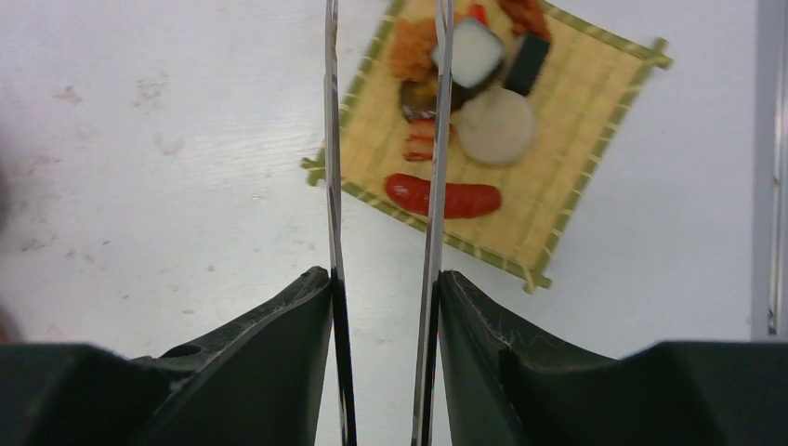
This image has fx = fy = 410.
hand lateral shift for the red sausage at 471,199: Right: 6.6 centimetres.
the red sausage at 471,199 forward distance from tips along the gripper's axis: 13.5 centimetres.
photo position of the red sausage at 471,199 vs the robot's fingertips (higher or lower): Higher.
